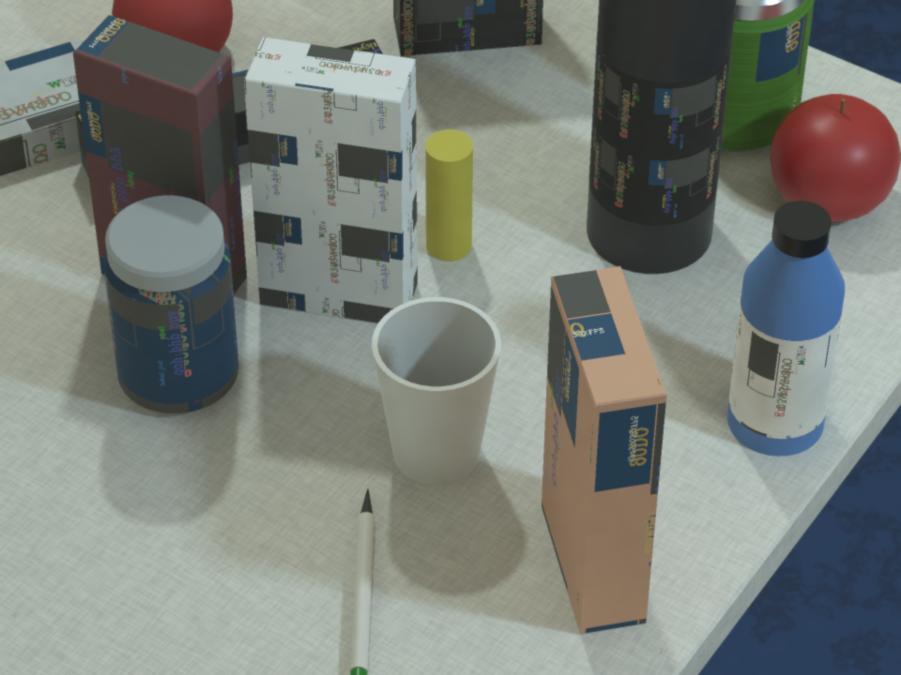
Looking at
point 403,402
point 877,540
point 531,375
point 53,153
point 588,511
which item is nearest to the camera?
point 588,511

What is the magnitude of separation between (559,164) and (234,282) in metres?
0.225

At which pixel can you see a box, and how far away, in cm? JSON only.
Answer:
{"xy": [602, 448], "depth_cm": 130.4}

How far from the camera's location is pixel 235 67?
1.724 metres

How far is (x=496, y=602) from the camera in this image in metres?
1.425

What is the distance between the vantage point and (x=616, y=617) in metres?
1.406

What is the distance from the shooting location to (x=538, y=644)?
1406mm

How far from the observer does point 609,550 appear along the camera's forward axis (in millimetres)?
1364

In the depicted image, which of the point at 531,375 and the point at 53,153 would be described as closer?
the point at 531,375

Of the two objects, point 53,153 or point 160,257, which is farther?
point 53,153

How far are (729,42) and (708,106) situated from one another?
0.127 ft

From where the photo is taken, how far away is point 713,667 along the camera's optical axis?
250.3 cm

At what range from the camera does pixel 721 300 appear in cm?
158.1

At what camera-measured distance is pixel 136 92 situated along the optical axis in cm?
146.6

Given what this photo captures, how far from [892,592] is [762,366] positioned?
1166 mm

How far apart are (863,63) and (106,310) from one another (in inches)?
66.80

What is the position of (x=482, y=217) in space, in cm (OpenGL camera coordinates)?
(2.0, 7.2, -162.8)

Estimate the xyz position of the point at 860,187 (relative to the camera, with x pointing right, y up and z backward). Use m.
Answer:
(0.241, 0.089, -1.582)
